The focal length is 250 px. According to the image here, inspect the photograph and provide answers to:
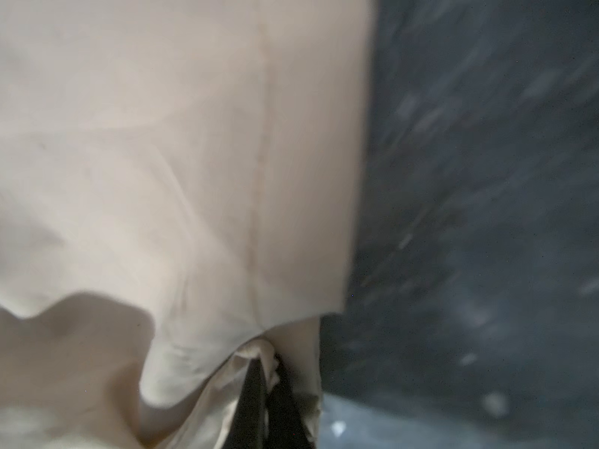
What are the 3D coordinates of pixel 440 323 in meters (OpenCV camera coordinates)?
(0.039, 0.026, 0.077)

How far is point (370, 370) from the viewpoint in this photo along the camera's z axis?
87mm

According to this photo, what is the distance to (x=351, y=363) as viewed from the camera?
8.9 cm

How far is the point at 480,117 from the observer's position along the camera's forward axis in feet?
0.200

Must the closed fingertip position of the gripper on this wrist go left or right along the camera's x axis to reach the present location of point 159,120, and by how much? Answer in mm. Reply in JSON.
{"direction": "left", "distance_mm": 23}

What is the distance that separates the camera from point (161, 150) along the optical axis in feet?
0.209

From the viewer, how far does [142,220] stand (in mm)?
72

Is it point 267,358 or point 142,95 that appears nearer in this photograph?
point 142,95

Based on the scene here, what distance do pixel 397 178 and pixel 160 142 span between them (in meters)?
0.063

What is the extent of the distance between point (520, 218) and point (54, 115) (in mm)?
126

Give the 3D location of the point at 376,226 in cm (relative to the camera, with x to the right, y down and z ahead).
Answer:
(2.1, 0.1, 7.4)

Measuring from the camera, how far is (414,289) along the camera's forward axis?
0.076m

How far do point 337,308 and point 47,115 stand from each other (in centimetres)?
10.6

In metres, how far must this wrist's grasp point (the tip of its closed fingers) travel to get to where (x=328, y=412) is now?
0.029

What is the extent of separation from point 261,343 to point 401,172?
2.72 inches

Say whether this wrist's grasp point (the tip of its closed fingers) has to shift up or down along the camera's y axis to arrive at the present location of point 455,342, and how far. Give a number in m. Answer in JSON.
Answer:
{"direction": "up", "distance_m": 0.019}

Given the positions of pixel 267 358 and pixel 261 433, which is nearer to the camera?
pixel 261 433

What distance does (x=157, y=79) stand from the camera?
2.31 inches

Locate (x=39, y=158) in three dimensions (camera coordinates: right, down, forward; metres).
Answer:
(-0.084, -0.020, 0.071)

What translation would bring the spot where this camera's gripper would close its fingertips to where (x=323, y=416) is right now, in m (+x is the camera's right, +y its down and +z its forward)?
(0.022, 0.019, 0.006)

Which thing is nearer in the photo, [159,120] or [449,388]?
[159,120]

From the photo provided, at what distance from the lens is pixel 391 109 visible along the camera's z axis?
0.064 m

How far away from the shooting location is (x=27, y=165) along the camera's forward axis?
72mm

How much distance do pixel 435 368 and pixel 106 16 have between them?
12.7cm
